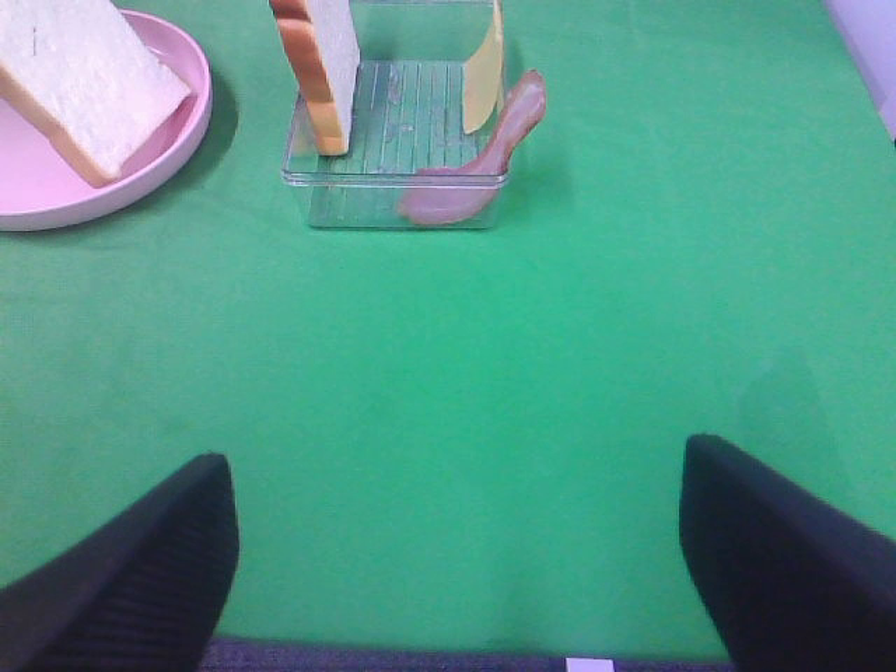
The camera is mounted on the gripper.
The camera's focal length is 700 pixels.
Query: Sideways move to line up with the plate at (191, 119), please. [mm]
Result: left 167
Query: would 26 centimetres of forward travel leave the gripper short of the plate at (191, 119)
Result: Yes.
